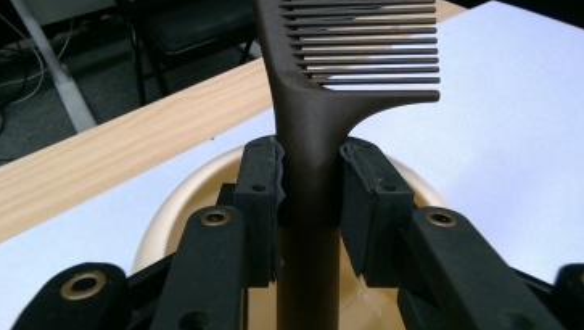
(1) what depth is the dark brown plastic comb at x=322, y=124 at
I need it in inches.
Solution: Around 3.9 in.
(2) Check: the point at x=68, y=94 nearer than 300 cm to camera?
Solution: Yes.
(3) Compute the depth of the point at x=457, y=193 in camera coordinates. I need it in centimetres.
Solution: I'd estimate 22.9 cm.
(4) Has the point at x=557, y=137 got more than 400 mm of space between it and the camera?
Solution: No.
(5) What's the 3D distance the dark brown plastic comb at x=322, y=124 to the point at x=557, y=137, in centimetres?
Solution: Roughly 25.6 cm in a straight line.
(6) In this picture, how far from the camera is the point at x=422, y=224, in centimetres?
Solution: About 7.2 cm.
